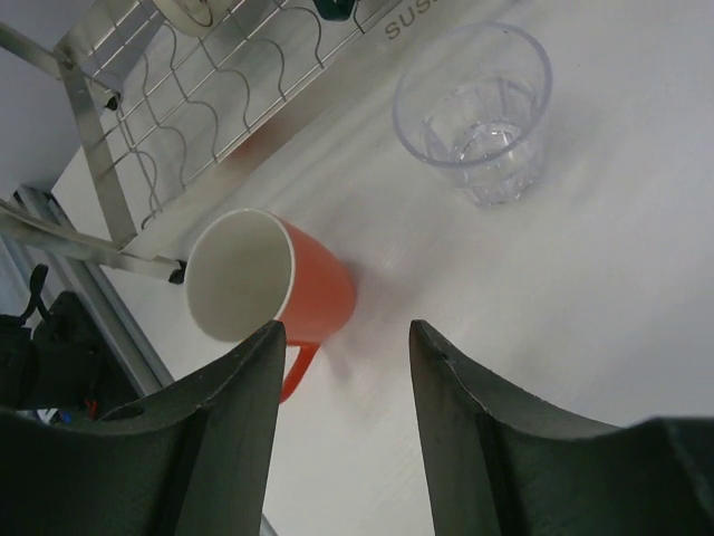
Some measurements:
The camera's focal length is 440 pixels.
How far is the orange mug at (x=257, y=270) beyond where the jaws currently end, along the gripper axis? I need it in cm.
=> around 12.0 cm
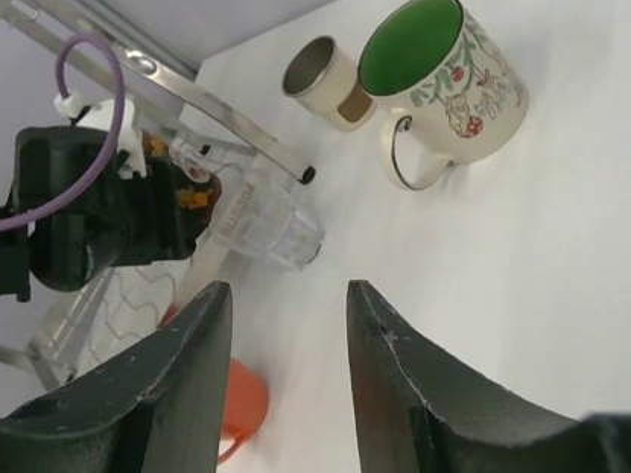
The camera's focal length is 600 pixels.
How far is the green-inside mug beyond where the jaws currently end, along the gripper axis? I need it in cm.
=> around 27.9 cm
